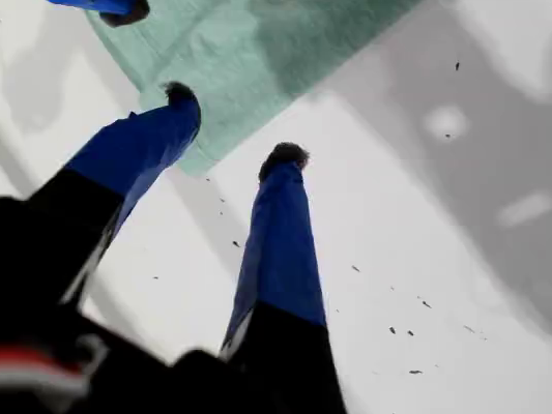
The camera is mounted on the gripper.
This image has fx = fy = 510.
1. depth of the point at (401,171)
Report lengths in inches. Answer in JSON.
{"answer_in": 8.3}
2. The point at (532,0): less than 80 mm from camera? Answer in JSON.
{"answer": false}
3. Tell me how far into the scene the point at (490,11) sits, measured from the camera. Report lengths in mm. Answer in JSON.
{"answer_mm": 165}
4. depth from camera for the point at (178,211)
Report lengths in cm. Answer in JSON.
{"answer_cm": 30.0}
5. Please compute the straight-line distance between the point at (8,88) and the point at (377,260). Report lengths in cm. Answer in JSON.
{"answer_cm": 26.2}
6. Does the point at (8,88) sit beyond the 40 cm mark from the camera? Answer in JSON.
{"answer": false}
